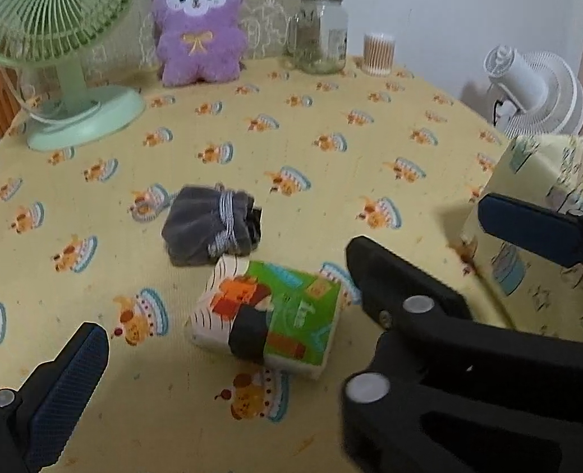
Can you tell if the worktop at 292,152 is closer to the camera than the rolled gray sock at 211,225? Return JSON.
Answer: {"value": false}
How far back from the lens is the tissue pack at 269,320? Report lengths in centimetres. Return JSON.
Answer: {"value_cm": 16.5}
Say the depth of point 431,319. Report lengths in centimetres. Return JSON.
Answer: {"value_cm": 7.2}
Measure the straight-line distance from the rolled gray sock at 211,225 to the worktop at 292,152. Report lengths in centimetres. Return JSON.
Answer: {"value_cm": 15.6}
For this image, determine the depth of point 49,186. Report lengths in centimetres. Return JSON.
Answer: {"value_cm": 27.6}
Depth of point 388,68 minus depth of point 111,281? Report lengths in centimetres. Return JSON.
Answer: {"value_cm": 33.6}
What's the depth to point 137,389? Report lengths in centimetres. Return JSON.
Answer: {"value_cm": 15.5}
Less than 8 cm between the lens and point 459,406? Return JSON.
Answer: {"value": true}
